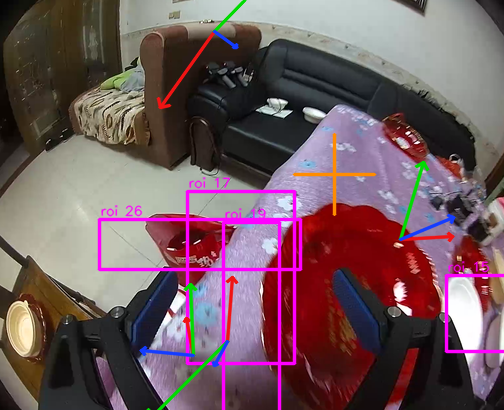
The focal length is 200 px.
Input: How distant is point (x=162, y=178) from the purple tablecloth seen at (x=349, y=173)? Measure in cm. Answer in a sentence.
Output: The real-world distance between the purple tablecloth seen at (x=349, y=173) and point (x=162, y=178) is approximately 124.0 cm.
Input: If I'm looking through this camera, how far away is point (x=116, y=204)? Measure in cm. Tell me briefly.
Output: The camera sees point (x=116, y=204) at a depth of 109.8 cm.
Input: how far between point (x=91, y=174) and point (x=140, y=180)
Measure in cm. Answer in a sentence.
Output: In the real scene, point (x=91, y=174) and point (x=140, y=180) are separated by 49.9 cm, point to point.
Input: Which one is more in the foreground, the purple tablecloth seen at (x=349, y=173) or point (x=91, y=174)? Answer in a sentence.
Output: Between the purple tablecloth seen at (x=349, y=173) and point (x=91, y=174), the one more in the foreground is the purple tablecloth seen at (x=349, y=173).
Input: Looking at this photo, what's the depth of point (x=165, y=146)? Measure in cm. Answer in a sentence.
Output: From the viewpoint of this photo, point (x=165, y=146) is 113.5 cm away.
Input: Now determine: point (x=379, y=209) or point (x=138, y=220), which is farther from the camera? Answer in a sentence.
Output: In this photo, of point (x=379, y=209) and point (x=138, y=220), the more distant one is point (x=138, y=220).
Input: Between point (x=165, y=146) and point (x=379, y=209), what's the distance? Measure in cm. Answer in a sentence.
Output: In the real scene, point (x=165, y=146) and point (x=379, y=209) are separated by 119.4 cm, point to point.
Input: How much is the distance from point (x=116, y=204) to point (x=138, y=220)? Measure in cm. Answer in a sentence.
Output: The segment joining point (x=116, y=204) and point (x=138, y=220) has a length of 23.1 cm.
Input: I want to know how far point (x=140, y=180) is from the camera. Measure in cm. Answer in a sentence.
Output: In this image, the depth of point (x=140, y=180) is roughly 123.6 cm.
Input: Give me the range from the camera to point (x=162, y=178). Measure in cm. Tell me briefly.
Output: From the lens, point (x=162, y=178) is about 126.5 cm away.
